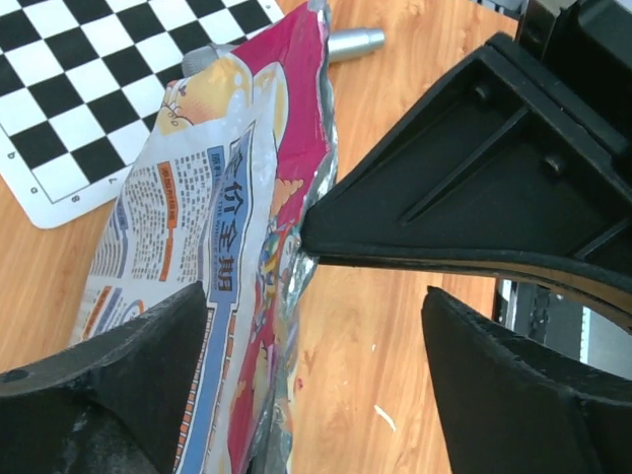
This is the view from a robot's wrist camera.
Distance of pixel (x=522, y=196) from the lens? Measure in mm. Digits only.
124
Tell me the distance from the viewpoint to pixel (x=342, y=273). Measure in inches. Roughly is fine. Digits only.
18
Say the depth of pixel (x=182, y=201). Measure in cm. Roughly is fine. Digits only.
25
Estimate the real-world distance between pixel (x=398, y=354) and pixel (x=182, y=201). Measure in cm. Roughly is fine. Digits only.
31
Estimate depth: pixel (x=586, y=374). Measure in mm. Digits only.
79
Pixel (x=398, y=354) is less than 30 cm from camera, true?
No
